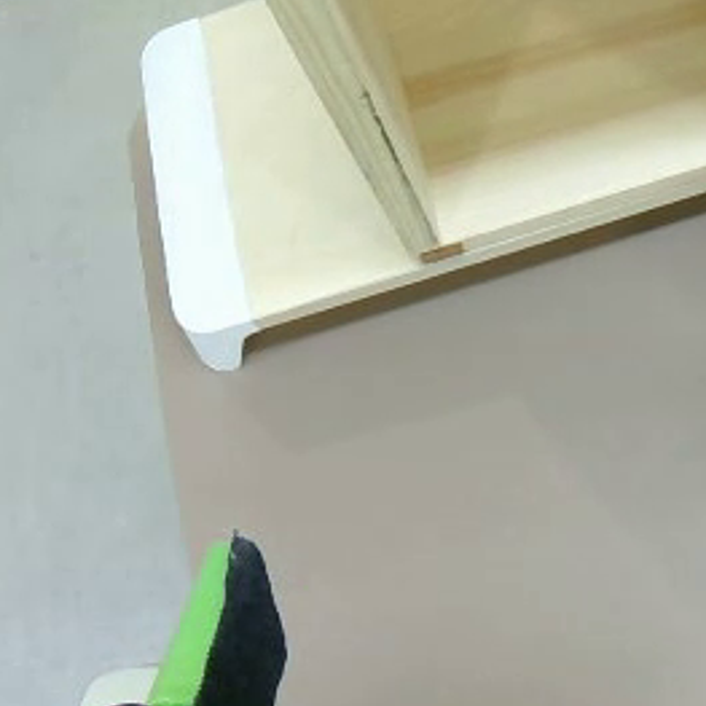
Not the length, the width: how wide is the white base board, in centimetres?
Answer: 3.8 centimeters.
